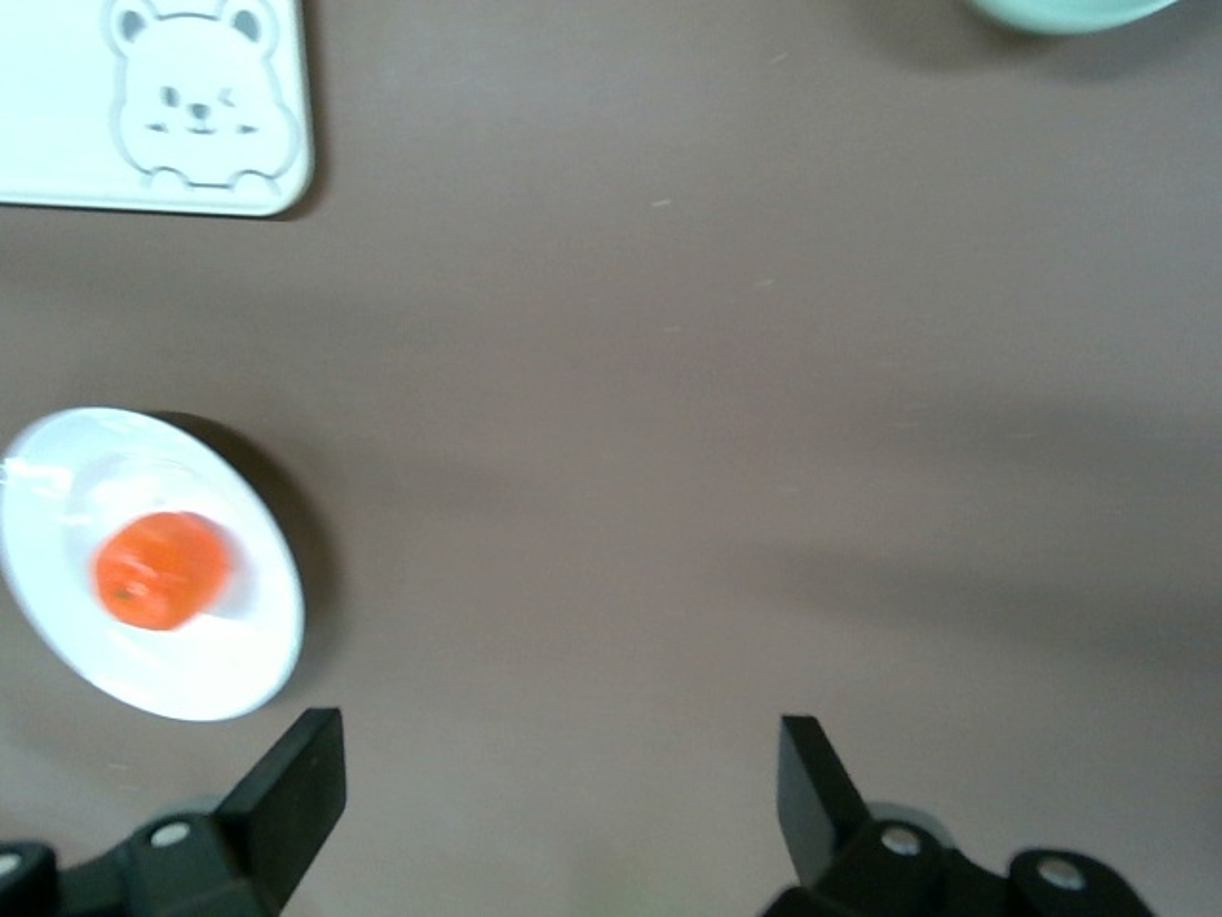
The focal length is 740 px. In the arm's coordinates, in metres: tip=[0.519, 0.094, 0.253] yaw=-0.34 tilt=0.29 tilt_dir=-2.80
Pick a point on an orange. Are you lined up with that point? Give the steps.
Orange: pixel (163, 568)
Going straight down, the gripper lands at: (697, 433)
Gap right in the picture ≈ -0.317 m
Gap up in the picture ≈ -0.085 m
Picture right, in the arm's axes = (cos(yaw), sin(yaw)) = (cos(-0.34), sin(-0.34)) = (0.943, -0.333)
Picture up, in the arm's axes = (-sin(yaw), cos(yaw)) = (0.333, 0.943)
Move = gap right × picture right + gap up × picture up = -0.317 × (0.943, -0.333) + (-0.085) × (0.333, 0.943) = (-0.327, 0.025) m
Goal = tip + move = (0.519, 0.094) + (-0.327, 0.025) = (0.192, 0.119) m
Length of the move = √((-0.327)² + 0.025²) = 0.328 m
Lined up (within 0.02 m)? 0.328 ≥ 0.02, so no
